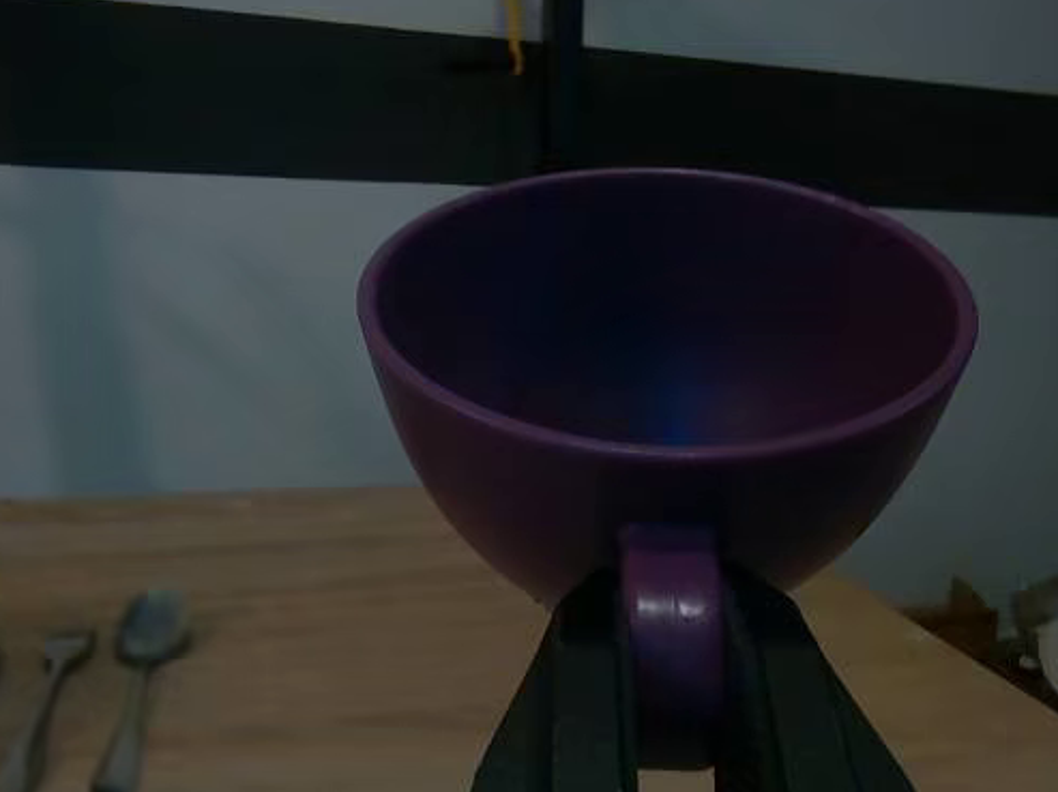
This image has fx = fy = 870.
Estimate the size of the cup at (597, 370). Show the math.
Physical size ~ 8.2 cm
Edge pixels: (398, 232), (848, 545)
Size in the image = sqrt((848 - 398)**2 + (545 - 232)**2) = 548 px
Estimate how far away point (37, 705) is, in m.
0.45
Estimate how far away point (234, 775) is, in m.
0.39
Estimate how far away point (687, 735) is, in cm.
9.1
